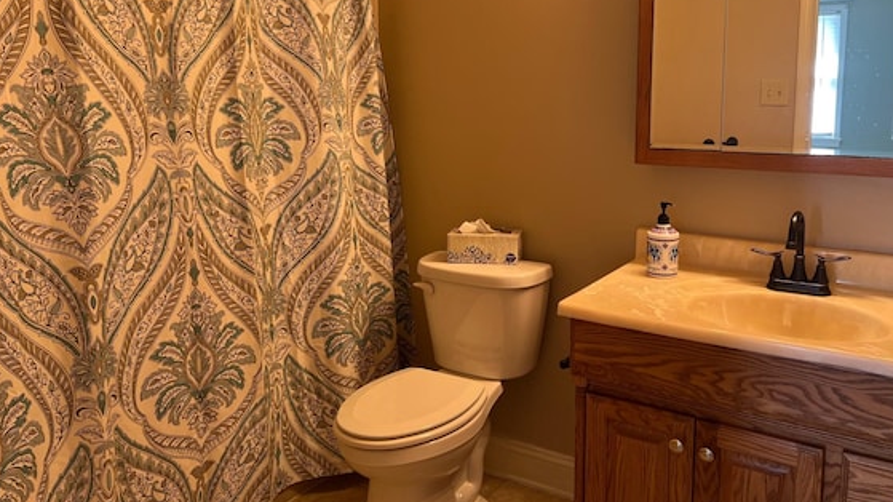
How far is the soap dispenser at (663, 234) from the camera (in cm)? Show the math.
Edge pixels: (662, 200), (662, 276)
Actual size ≈ 20.3 cm
Size in pixels = 276 - 200 = 76 px
Focal length ≈ 710 px
Depth = focal length × actual size / size in pixels = 710 × 20.3 / 76 = 189.6 cm
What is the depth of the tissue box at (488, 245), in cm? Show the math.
Edge pixels: (446, 247), (522, 247)
Actual size ≈ 24.1 cm
Size in pixels = 522 - 446 = 76 px
Depth = focal length × actual size / size in pixels = 710 × 24.1 / 76 = 225.1 cm
